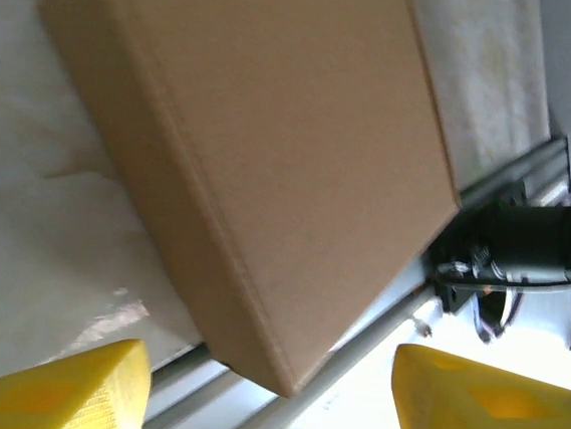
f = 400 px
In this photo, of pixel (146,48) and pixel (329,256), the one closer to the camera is pixel (146,48).
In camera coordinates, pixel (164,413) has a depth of 15.8 cm.
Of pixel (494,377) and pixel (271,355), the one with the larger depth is pixel (271,355).
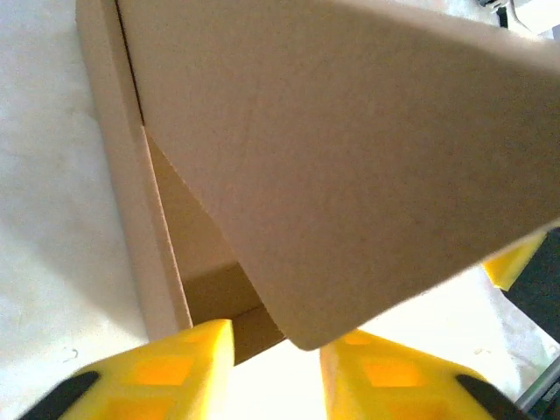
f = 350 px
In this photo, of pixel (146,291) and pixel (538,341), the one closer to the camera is pixel (146,291).
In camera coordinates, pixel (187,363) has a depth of 7.0 cm.
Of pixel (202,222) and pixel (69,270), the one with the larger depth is pixel (202,222).
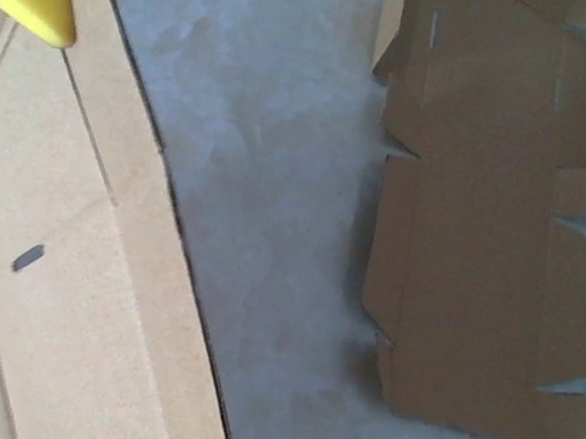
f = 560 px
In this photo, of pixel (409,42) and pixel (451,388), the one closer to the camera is pixel (451,388).
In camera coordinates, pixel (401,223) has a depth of 43.0 cm.
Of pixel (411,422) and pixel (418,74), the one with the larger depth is pixel (418,74).
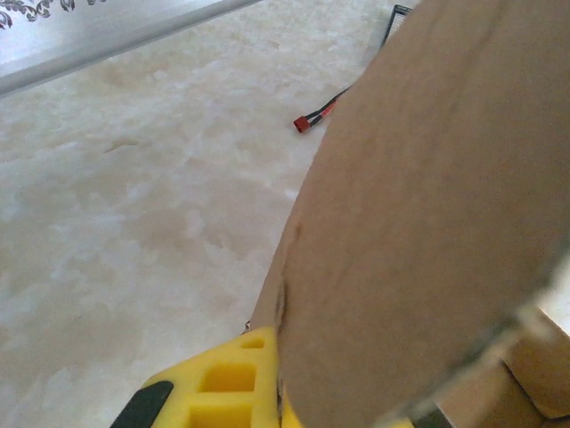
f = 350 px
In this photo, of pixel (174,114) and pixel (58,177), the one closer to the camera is pixel (58,177).
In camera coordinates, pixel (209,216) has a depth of 28.0 cm.
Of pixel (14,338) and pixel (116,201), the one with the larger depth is pixel (116,201).
